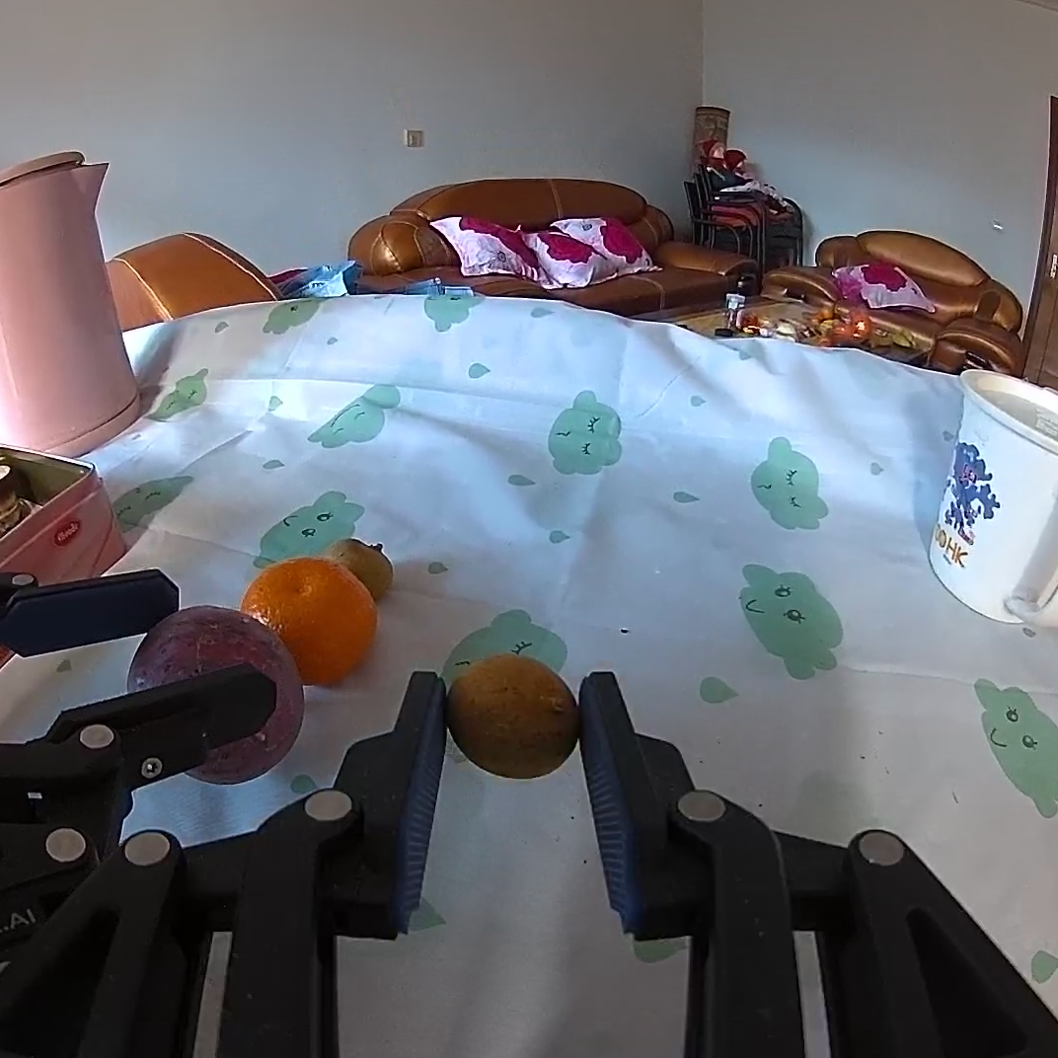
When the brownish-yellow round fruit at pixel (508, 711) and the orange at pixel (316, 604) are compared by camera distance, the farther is the orange.
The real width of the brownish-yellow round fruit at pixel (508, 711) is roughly three centimetres.
